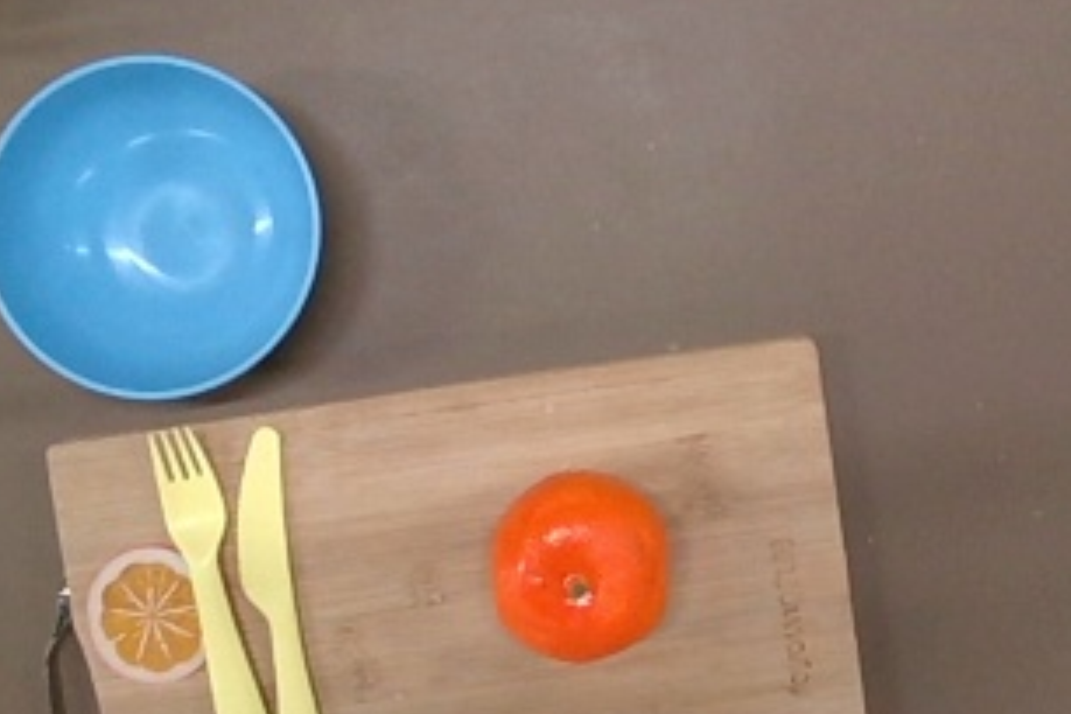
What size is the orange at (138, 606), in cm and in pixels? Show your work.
True size ≈ 5.5 cm
Edges: (130, 554), (151, 682)
Size in the image = √((151 - 130)² + (682 - 554)²) = 130 px
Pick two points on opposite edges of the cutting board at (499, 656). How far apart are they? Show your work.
True size ≈ 32.2 cm
Edges: (104, 711), (849, 608)
Size in the image = √((849 - 104)² + (711 - 608)²) = 752 px
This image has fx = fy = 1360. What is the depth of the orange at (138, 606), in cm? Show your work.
Depth = focal length · true size / size in the image = 1360 · 5.5 / 130 = 57.5 cm
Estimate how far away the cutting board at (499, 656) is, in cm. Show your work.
Depth = focal length · true size / size in the image = 1360 · 32.2 / 752 = 58.2 cm
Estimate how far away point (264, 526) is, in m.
0.57
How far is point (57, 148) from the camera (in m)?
0.55
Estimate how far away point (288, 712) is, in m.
0.57
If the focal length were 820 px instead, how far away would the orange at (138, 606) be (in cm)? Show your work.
Depth = focal length · true size / size in the image = 820 · 5.5 / 130 = 34.7 cm
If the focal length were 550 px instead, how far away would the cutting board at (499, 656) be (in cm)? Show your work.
Depth = focal length · true size / size in the image = 550 · 32.2 / 752 = 23.6 cm
